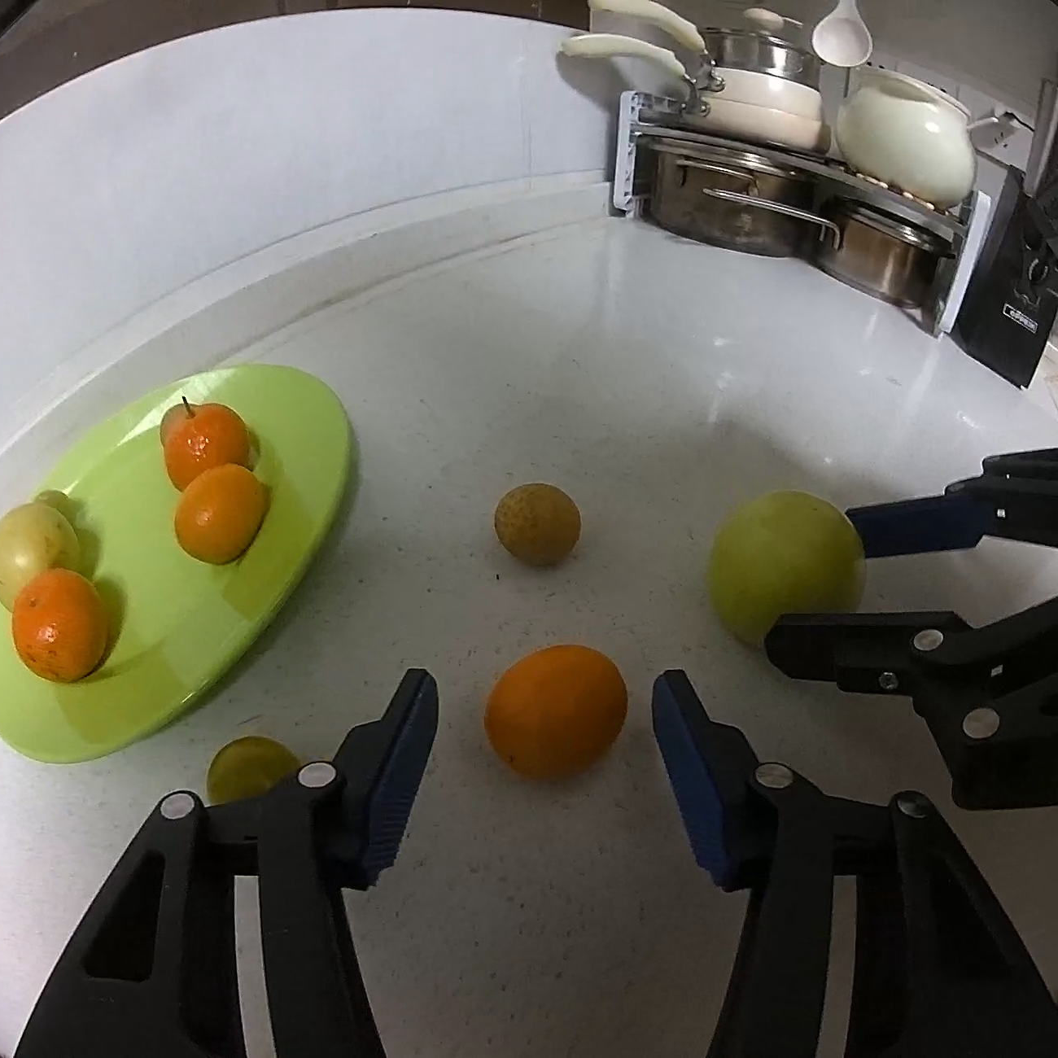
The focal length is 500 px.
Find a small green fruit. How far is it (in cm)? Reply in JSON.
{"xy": [246, 767], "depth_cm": 9.7}
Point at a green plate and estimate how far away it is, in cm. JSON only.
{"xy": [307, 432], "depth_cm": 19.1}
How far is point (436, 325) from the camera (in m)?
0.29
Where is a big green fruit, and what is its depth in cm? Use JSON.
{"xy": [784, 566], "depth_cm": 12.1}
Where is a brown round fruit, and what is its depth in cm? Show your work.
Pixel: (536, 523)
Opposite edges: (507, 493), (569, 555)
Span in pixels = √((569 − 507)² + (555 − 493)²) = 88 px
Real span ≈ 2.8 cm
Distance from the camera = focal length × real span / span in pixels = 500 × 2.8 / 88 = 15.9 cm
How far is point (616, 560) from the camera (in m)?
0.17
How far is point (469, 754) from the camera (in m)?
0.13
